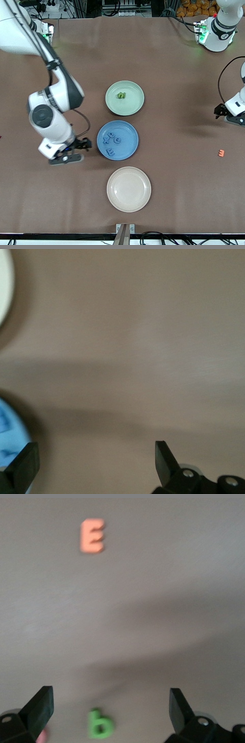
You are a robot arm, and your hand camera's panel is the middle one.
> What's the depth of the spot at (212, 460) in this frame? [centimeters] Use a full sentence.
In this image, the depth of the spot at (212, 460) is roughly 26.2 cm.
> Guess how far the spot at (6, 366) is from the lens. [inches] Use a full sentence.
Seen from the camera, the spot at (6, 366) lies at a depth of 10.3 in.
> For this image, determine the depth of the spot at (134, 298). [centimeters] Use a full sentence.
Along the camera's viewing axis, the spot at (134, 298) is 25.7 cm out.
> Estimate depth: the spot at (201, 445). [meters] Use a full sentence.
Measured from the camera, the spot at (201, 445) is 0.262 m away.
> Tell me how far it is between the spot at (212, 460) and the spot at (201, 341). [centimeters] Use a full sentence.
Going straight from the spot at (212, 460) to the spot at (201, 341) covers 15.5 cm.
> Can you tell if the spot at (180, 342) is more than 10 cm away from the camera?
yes
